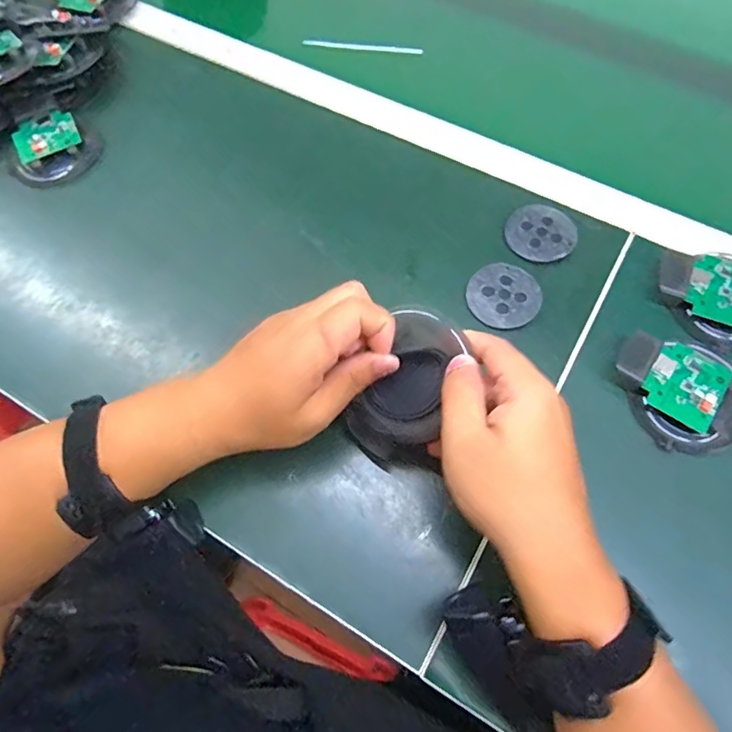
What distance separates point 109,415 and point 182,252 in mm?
195

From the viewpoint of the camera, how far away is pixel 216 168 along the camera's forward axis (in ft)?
1.610

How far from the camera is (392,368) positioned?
1.052 feet

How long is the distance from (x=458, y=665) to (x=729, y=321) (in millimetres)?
334

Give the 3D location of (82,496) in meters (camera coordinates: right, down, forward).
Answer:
(-0.174, 0.080, 0.309)

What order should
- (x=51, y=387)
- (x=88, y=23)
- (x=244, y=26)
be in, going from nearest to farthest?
(x=51, y=387) < (x=88, y=23) < (x=244, y=26)

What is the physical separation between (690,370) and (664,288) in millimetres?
71

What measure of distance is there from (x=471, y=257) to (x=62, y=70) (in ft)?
1.516

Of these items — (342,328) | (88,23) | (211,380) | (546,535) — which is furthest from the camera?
(88,23)

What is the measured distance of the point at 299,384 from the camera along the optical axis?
30.1 centimetres

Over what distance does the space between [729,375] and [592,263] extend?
138 millimetres

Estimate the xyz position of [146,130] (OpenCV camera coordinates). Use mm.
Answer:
(-220, -236, 506)

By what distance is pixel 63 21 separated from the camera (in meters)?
0.540

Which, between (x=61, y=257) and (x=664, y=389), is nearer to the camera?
(x=664, y=389)

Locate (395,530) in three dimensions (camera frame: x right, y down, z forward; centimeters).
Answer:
(2.1, 11.8, 36.2)

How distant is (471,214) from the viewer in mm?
470

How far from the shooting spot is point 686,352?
389mm

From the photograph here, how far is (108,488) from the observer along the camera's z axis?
1.032 ft

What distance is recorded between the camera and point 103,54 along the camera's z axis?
533 millimetres

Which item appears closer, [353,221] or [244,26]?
[353,221]

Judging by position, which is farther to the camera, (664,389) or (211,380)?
(664,389)

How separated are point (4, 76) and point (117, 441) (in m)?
0.425

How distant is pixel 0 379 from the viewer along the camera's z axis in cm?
41.6
